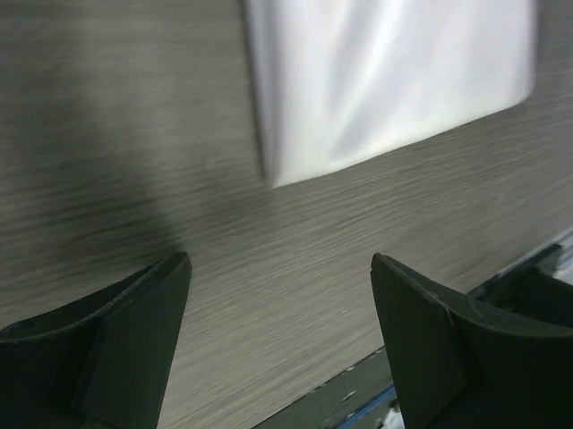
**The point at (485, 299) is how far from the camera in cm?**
37.2 cm.

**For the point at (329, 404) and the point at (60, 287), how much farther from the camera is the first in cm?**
13.5 cm.

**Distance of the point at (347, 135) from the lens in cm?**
17.1 cm.

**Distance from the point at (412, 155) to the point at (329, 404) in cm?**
19.1 cm.

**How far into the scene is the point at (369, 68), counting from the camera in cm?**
16.3 cm.

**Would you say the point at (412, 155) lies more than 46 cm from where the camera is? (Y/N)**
N.

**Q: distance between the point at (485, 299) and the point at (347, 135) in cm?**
30.0 cm.

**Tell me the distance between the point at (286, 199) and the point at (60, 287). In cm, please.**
10.2 cm.

